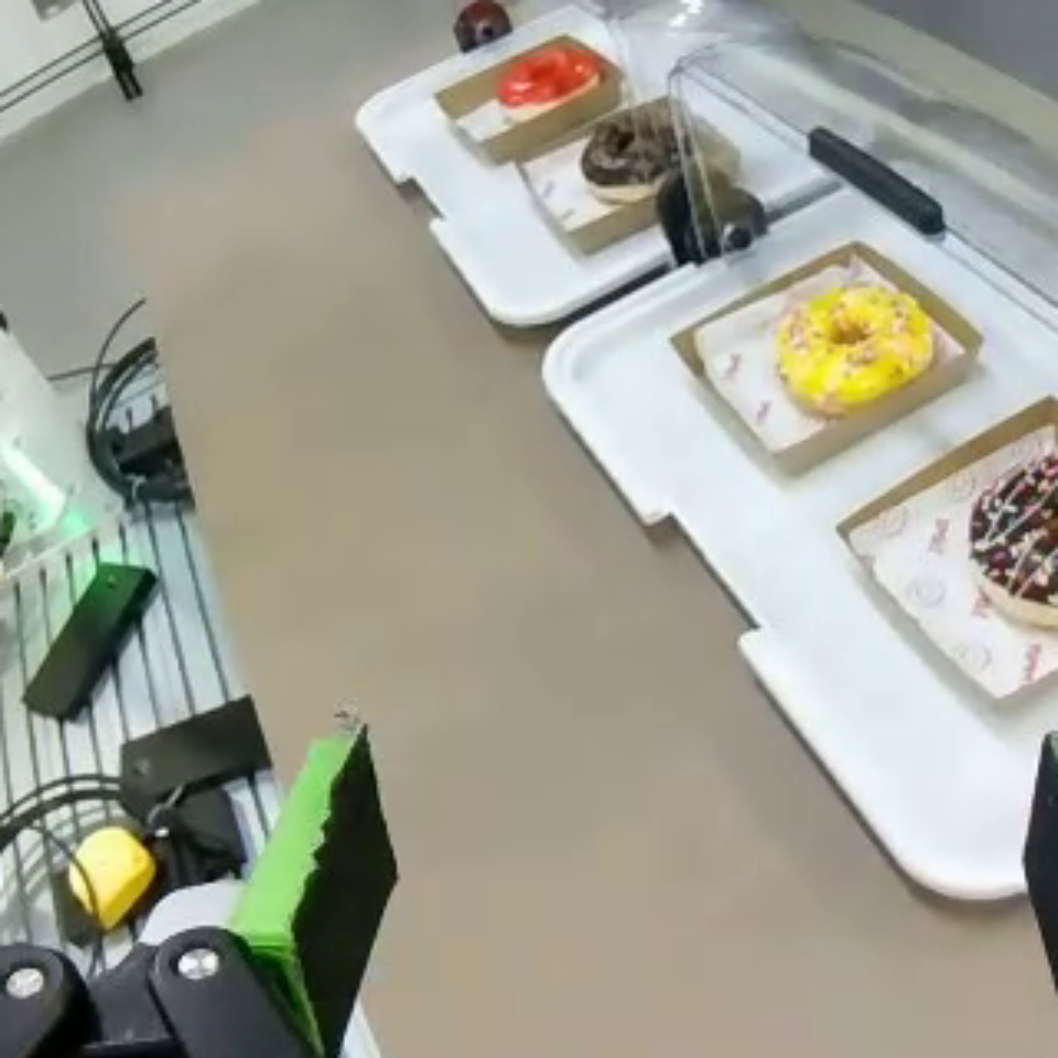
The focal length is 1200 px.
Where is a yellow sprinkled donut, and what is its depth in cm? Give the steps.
Pixel: (854, 342)
Opposite edges: (781, 377), (923, 314)
Size in pixels = sqrt((923 - 781)**2 + (377 - 314)**2) = 155 px
Actual size ~ 9.2 cm
Depth = focal length * actual size / size in pixels = 1200 * 9.2 / 155 = 71.2 cm
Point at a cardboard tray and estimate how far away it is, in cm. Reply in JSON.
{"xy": [838, 431], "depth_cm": 65.9}
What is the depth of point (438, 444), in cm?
77.0
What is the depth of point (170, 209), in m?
1.126
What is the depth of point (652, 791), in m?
0.555
